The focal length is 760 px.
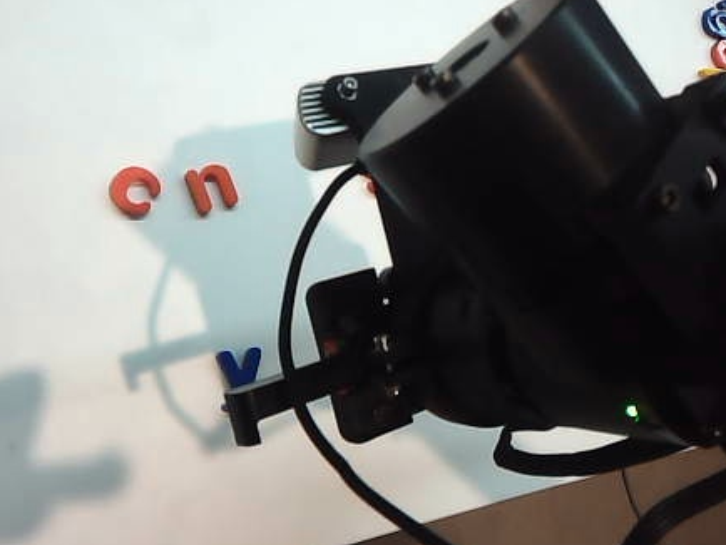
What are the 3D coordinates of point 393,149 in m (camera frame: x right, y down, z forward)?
(0.006, -0.024, 0.150)

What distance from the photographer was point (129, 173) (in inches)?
15.49

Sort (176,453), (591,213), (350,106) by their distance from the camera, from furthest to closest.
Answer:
(176,453) > (350,106) > (591,213)

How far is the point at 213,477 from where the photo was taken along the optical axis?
0.391 metres

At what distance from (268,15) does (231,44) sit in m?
0.030

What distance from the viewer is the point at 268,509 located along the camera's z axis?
0.400 meters

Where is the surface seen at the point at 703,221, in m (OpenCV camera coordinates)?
(0.065, -0.010, 0.141)

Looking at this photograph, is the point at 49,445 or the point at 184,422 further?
the point at 184,422

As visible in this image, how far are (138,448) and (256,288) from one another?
3.94 inches

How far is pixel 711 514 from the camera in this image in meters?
1.532

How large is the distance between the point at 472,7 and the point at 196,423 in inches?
12.46

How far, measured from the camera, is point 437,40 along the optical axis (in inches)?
19.12

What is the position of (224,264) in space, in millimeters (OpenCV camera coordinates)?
(-73, -4, 410)

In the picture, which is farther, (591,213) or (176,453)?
(176,453)

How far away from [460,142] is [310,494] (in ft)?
1.008

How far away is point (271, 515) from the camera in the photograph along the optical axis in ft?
1.314

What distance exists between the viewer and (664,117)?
149 millimetres

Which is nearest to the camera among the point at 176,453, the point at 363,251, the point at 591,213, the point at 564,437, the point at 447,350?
the point at 591,213

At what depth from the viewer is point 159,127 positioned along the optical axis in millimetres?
406

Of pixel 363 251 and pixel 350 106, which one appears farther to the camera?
pixel 363 251

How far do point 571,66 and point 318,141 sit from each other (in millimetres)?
128

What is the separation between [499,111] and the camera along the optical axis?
0.455ft

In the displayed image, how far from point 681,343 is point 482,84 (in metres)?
0.065
